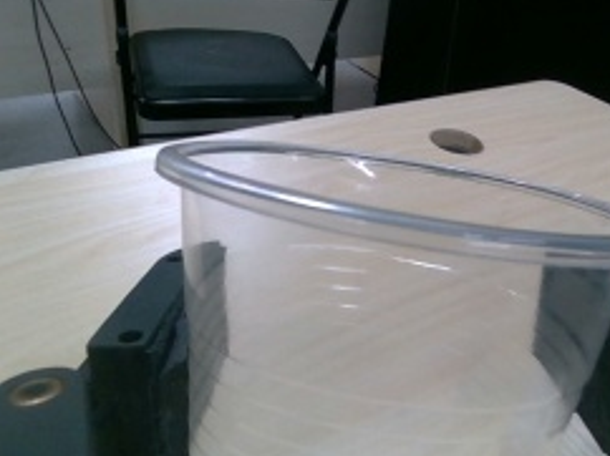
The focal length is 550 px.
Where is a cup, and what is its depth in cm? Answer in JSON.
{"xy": [407, 285], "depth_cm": 5.9}
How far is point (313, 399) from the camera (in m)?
0.064
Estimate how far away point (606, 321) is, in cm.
6.7
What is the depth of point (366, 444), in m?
0.065
